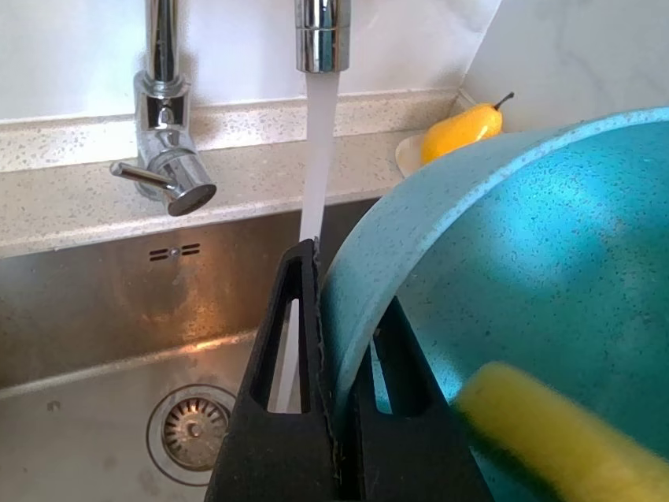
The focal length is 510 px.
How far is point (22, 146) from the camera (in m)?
0.459
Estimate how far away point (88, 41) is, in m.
0.430
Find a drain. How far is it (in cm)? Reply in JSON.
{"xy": [187, 426], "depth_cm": 56.4}
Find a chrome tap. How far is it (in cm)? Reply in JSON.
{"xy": [169, 176], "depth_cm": 40.5}
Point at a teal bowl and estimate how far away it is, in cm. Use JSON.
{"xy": [648, 245], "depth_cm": 15.0}
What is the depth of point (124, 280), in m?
0.496
